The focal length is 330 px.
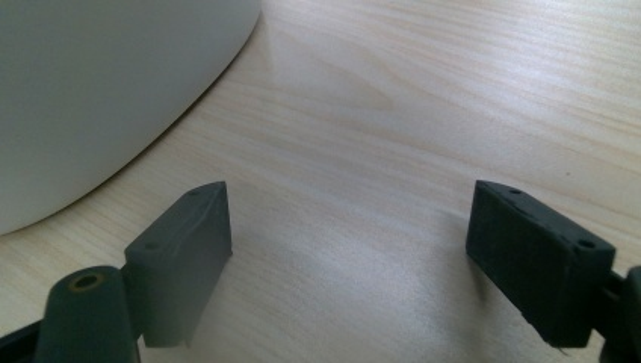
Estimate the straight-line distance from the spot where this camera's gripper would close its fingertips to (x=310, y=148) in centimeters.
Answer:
2.9

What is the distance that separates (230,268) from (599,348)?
105 mm

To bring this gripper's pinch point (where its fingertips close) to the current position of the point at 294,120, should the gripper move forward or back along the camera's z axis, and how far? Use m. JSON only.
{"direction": "forward", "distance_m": 0.025}

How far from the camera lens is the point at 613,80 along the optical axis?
0.475 ft

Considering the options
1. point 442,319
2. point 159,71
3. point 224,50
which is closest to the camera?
point 442,319

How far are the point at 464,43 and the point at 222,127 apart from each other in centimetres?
12.1

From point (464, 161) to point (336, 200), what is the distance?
52mm

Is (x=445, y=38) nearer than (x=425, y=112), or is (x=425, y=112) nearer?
(x=425, y=112)

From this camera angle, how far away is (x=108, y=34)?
0.284 ft

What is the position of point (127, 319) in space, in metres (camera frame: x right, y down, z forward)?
(-0.030, 0.022, 0.051)

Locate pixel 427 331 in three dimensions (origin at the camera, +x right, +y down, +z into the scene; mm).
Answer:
(33, 46, 99)

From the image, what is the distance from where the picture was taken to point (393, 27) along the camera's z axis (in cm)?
16.3

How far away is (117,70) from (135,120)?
0.070 ft

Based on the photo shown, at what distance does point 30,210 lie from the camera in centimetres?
11.5

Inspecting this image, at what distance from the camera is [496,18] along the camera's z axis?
0.545 ft

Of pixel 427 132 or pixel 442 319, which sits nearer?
pixel 442 319

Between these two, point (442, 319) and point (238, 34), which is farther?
point (238, 34)

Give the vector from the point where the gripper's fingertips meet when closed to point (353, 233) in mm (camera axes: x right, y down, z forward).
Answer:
(3, 12, 2)

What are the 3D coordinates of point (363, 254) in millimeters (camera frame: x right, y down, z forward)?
(15, 25, 111)

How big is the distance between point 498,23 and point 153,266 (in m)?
0.185

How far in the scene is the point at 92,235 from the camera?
4.68 inches

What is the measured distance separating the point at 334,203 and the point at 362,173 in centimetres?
1.6

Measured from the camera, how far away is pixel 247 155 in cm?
13.1

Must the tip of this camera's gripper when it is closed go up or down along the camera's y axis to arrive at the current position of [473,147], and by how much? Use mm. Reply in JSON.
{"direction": "up", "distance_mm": 20}

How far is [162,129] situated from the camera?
0.135m

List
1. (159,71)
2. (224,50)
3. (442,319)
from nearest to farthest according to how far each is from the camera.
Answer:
(442,319) → (159,71) → (224,50)

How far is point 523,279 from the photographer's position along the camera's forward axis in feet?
0.239
